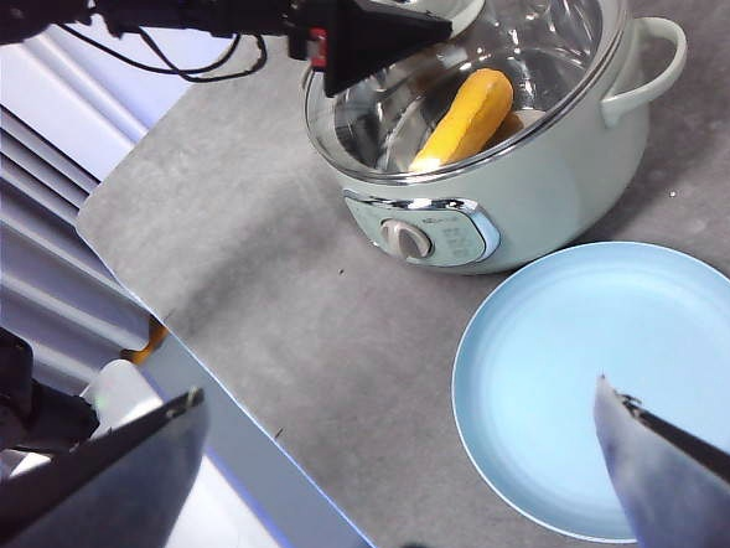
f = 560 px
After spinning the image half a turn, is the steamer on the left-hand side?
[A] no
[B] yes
[B] yes
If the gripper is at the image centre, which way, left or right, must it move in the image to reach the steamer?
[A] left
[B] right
[B] right
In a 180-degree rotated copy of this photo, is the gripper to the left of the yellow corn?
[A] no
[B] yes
[A] no
